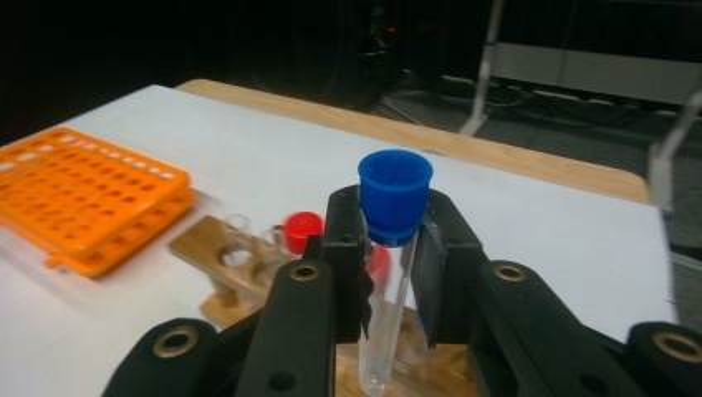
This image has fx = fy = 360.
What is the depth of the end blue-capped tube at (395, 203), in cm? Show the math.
Actual span ~ 2.1 cm
Edges: (395, 149), (395, 245)
Span in pixels = 245 - 149 = 96 px
Distance from the camera = focal length * actual span / span in pixels = 360 * 2.1 / 96 = 7.9 cm
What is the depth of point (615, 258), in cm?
31.3
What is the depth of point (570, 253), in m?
0.32
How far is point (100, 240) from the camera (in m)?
0.30
